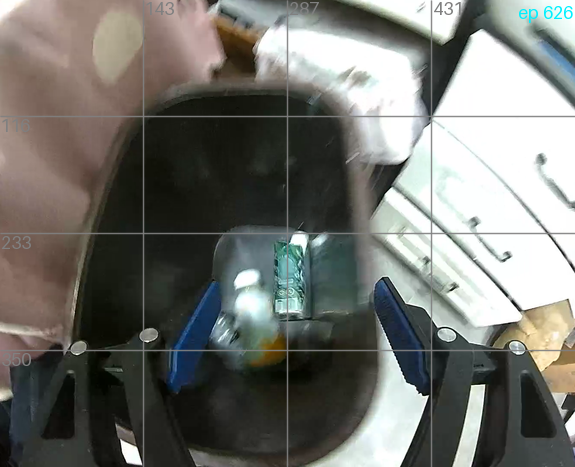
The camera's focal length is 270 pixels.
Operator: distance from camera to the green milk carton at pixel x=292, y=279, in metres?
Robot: Its depth is about 0.400 m.
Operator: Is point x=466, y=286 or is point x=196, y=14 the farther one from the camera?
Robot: Point x=466, y=286 is deeper.
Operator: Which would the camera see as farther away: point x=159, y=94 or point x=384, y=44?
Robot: Point x=384, y=44.
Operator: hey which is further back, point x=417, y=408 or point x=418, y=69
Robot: Point x=417, y=408 lies farther out.
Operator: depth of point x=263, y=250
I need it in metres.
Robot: Looks like 0.446 m.
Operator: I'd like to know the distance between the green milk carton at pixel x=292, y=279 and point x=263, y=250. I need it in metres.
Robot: It's about 0.078 m.
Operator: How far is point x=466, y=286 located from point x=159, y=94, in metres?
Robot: My estimate is 0.645 m.
